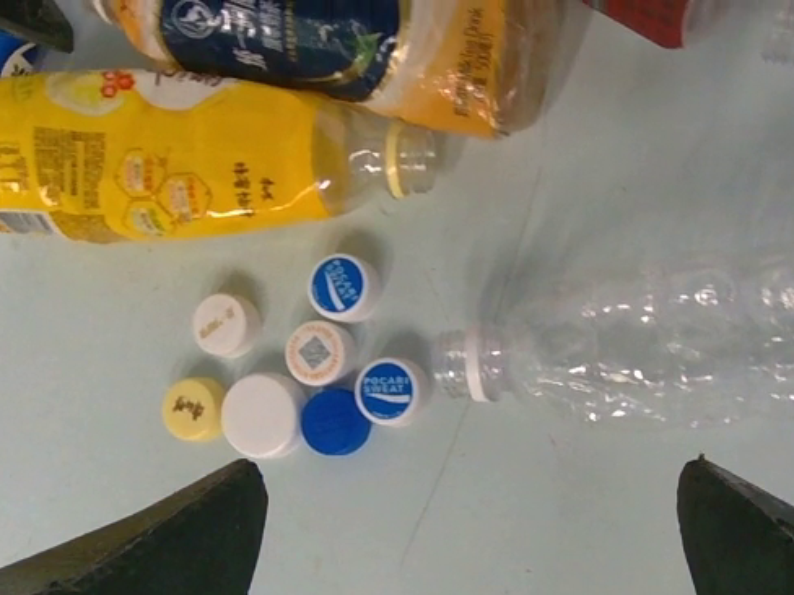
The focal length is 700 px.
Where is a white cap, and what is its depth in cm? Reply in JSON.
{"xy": [261, 407], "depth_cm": 31.9}
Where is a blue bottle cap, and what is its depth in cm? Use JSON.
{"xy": [337, 426], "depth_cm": 31.2}
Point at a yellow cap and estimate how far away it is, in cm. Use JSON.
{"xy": [194, 397], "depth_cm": 32.7}
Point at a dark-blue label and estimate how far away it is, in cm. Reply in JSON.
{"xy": [300, 44], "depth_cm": 27.9}
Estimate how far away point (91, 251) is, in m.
0.355
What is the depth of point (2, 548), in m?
0.362
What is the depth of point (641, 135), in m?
0.295
